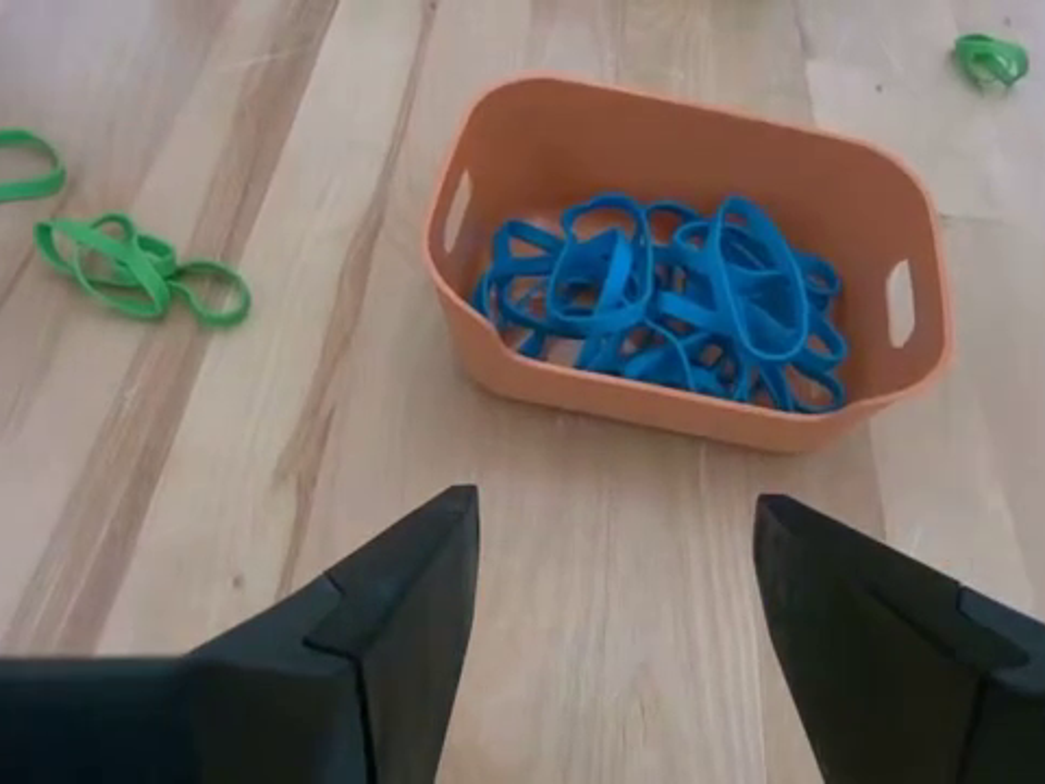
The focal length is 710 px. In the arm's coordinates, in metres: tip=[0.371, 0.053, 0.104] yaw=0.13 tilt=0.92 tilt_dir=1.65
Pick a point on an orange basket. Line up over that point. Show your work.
Orange basket: pixel (567, 140)
Where the gripper would land: (571, 663)
Error right in the image: about -0.003 m
Error up in the image: about 0.169 m
Image right, in the arm's axes = (cos(yaw), sin(yaw)) = (cos(0.13), sin(0.13)) = (0.992, 0.130)
Image up, in the arm's axes = (-sin(yaw), cos(yaw)) = (-0.130, 0.992)
Move = error right * image right + error up * image up = -0.003 * (0.992, 0.130) + 0.169 * (-0.130, 0.992) = (-0.025, 0.167) m
New position = tip + move = (0.371, 0.053) + (-0.025, 0.167) = (0.346, 0.220) m
Length of the move = sqrt((-0.025)^2 + 0.167^2) = 0.169 m
Lined up already (within 0.02 m)? 0.169 >= 0.02, so no
